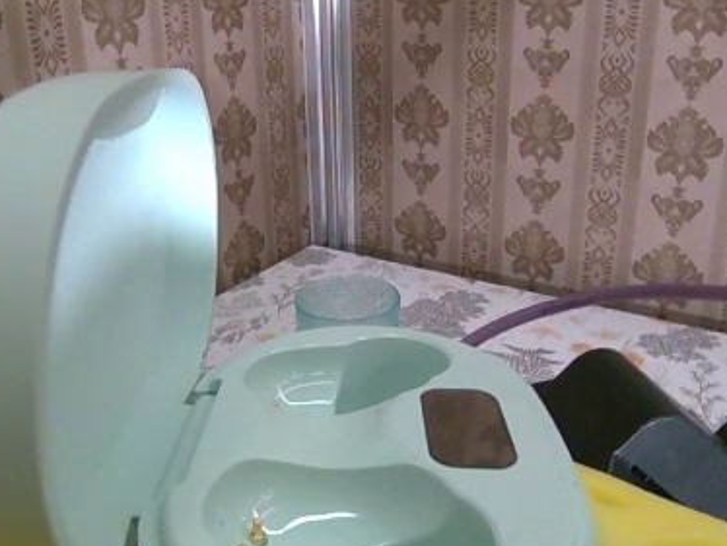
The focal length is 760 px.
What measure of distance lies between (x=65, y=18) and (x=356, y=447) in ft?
2.005

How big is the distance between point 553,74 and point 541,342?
10.79 inches

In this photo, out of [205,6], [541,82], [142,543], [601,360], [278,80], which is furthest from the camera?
[278,80]

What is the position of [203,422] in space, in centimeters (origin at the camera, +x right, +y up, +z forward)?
(-1.6, -1.5, 7.7)

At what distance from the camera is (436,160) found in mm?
863

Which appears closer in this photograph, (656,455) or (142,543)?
(142,543)

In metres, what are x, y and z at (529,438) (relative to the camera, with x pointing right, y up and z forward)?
(0.016, -0.016, 0.075)

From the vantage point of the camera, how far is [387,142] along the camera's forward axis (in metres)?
0.889

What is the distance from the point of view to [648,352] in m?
0.669

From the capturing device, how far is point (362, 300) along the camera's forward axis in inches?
22.48

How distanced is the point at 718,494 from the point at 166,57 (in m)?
0.625

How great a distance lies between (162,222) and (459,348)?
0.039 meters

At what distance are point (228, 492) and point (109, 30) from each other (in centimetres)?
63.9

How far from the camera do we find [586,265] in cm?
81.1

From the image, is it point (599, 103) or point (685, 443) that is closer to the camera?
point (685, 443)

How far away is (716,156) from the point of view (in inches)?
27.73

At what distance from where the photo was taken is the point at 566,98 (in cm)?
75.9

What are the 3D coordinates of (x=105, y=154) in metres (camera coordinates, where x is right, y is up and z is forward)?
(-0.025, 0.012, 0.073)

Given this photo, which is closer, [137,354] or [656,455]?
[137,354]

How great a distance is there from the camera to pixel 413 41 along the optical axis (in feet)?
2.707

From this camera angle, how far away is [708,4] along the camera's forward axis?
663 mm

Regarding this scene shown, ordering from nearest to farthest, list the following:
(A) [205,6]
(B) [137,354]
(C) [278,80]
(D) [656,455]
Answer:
1. (B) [137,354]
2. (D) [656,455]
3. (A) [205,6]
4. (C) [278,80]

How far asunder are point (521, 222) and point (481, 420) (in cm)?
77.7
